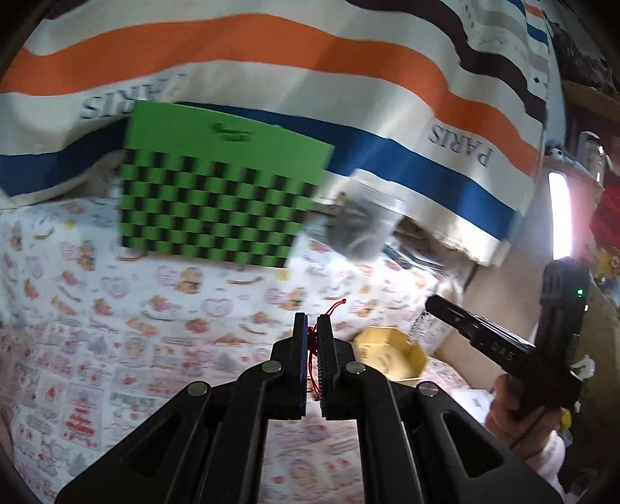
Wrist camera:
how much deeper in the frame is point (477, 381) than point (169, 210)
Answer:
18.9 centimetres.
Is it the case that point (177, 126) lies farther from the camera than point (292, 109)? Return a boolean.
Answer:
False
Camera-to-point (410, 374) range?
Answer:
33.6 centimetres.
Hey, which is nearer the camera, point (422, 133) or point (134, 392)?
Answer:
Point (134, 392).
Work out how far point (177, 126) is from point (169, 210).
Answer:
7.1 centimetres.
